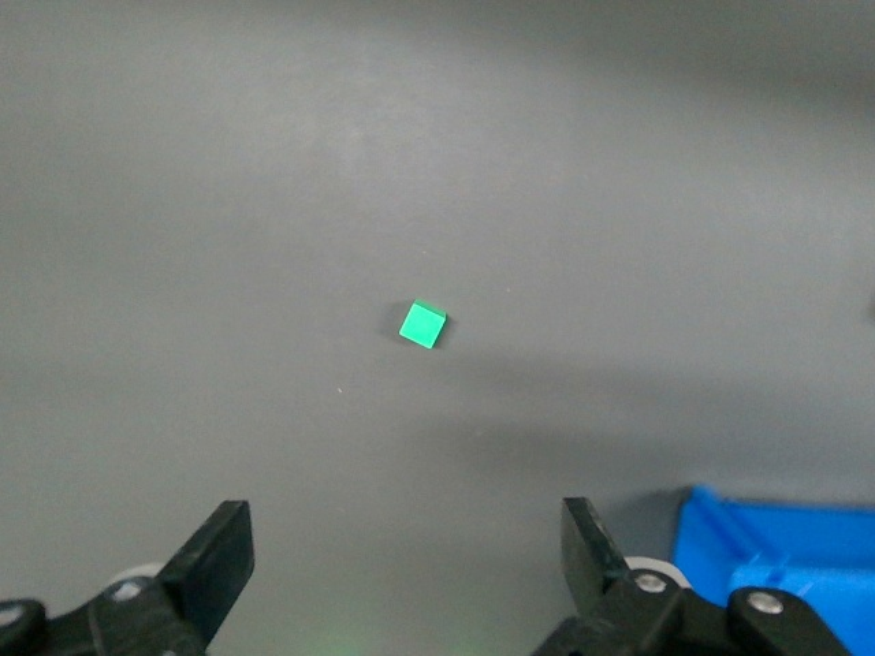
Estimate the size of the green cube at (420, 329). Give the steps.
Actual span ≈ 4.0 cm
Endpoints: (414, 342), (432, 306)
Apparent span = √((432 - 414)² + (342 - 306)²) = 40 px
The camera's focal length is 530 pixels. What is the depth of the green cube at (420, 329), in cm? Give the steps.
Distance = focal length × actual span / apparent span = 530 × 4.0 / 40 = 53.0 cm
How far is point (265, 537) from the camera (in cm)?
63.0
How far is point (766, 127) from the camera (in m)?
0.510
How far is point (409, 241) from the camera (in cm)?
54.7
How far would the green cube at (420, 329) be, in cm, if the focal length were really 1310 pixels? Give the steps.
Distance = focal length × actual span / apparent span = 1310 × 4.0 / 40 = 131.0 cm
